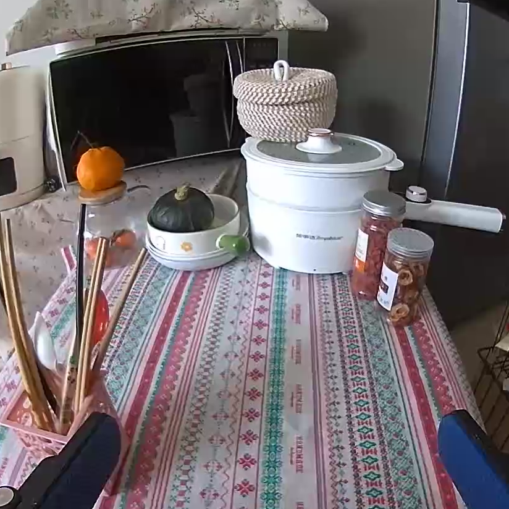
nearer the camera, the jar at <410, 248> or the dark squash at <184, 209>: The jar
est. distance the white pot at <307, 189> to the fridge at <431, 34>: 40.2 cm
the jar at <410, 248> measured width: 5.7 cm
